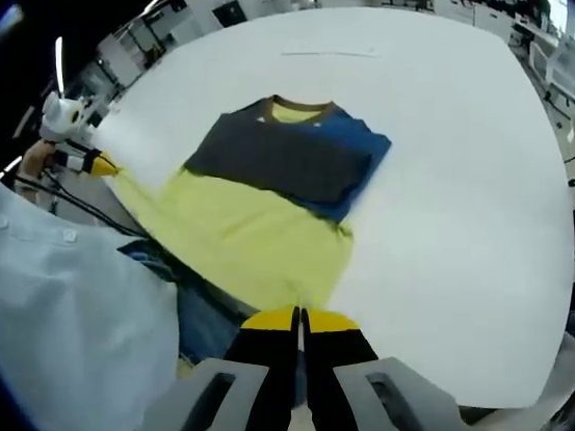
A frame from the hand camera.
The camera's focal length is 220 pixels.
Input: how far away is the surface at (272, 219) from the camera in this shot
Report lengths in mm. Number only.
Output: 281
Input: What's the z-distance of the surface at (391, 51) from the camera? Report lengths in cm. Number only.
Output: 38.5
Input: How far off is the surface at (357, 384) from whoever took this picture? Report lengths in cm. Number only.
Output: 4.9
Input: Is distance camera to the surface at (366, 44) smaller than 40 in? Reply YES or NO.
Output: YES
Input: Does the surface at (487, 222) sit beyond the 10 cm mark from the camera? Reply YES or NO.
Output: YES
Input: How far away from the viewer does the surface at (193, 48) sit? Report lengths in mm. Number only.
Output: 1036
